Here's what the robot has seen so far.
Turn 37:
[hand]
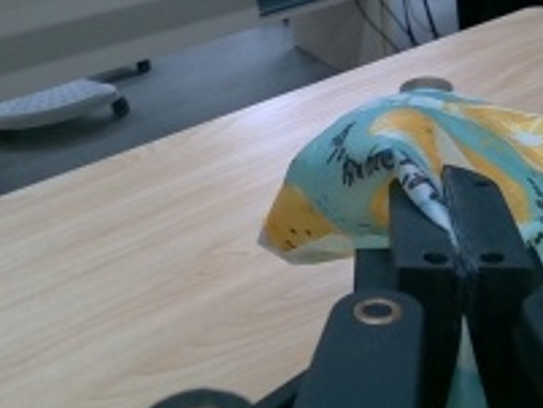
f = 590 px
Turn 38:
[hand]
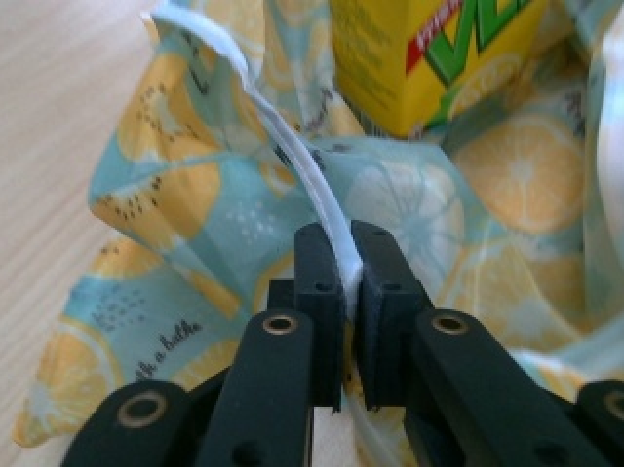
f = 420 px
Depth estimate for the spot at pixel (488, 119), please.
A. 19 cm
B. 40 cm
A
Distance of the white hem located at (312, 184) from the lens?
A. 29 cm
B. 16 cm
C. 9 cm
C
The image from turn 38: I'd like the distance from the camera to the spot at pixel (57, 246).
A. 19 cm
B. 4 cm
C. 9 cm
A
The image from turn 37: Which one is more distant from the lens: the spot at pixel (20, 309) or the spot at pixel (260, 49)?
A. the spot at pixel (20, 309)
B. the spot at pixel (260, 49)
B
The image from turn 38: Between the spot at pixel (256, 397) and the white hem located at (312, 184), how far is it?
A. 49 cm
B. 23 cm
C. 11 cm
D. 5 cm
D
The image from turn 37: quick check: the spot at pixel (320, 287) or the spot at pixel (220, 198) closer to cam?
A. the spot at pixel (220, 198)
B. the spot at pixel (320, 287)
B
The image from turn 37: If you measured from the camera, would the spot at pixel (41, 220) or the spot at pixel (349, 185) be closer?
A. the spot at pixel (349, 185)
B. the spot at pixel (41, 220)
A
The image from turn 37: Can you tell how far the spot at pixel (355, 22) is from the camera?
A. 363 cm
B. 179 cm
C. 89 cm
B
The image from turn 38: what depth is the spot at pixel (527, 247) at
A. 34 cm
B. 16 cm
B
